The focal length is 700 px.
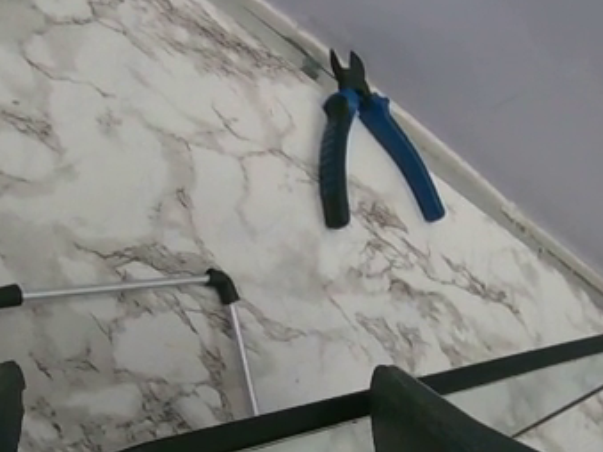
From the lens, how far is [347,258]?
0.495 meters

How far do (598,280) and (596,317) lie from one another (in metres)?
0.046

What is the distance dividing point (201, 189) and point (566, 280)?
41.6 centimetres

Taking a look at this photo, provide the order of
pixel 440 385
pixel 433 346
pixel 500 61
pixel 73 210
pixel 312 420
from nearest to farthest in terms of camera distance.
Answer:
pixel 312 420, pixel 440 385, pixel 73 210, pixel 433 346, pixel 500 61

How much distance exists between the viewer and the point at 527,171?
65.3 centimetres

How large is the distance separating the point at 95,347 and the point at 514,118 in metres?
0.409

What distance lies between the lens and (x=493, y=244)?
62.6 centimetres

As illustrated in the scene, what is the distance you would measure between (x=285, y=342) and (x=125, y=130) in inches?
6.29

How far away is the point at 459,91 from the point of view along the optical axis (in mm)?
589

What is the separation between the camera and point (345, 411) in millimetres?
148

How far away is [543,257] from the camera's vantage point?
678 mm

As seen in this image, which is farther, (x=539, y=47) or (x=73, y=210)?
(x=539, y=47)

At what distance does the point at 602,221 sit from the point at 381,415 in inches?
24.26

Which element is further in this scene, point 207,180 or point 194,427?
point 207,180

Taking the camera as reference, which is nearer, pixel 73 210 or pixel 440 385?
pixel 440 385

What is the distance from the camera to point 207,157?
440 mm

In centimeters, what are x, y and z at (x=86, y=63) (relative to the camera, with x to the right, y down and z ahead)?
(-12.5, -9.4, 40.4)

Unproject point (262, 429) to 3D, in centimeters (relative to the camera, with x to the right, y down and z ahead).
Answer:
(-0.8, 4.0, 13.3)

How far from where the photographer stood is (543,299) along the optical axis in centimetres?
65.1

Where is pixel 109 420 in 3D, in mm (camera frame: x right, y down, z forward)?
(-96, 97, 335)

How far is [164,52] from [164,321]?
0.582 ft

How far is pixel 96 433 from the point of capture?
32.8 cm

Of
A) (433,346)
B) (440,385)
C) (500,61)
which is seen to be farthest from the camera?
(500,61)
